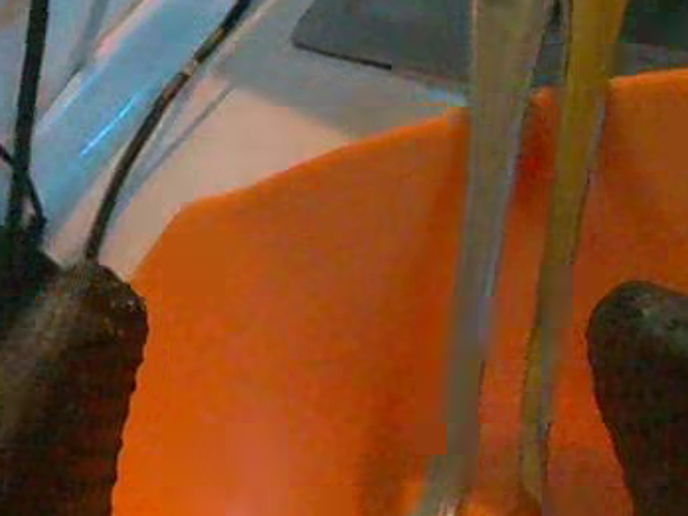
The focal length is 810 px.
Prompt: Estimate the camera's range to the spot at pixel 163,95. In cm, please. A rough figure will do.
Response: It's 37 centimetres away.

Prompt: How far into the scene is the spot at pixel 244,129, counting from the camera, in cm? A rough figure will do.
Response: The depth is 34 centimetres.

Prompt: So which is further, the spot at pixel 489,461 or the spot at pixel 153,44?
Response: The spot at pixel 153,44.

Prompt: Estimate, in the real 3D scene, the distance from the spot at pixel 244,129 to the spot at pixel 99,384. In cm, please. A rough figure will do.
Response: Straight line: 26 centimetres.

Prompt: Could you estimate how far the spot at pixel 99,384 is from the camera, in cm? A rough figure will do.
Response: Close to 8 centimetres.

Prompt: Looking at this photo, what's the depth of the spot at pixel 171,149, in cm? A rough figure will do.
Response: Estimated at 35 centimetres.

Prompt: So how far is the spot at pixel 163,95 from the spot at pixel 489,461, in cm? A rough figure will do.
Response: Just about 26 centimetres.

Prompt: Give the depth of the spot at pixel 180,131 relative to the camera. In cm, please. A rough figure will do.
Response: That's 36 centimetres.

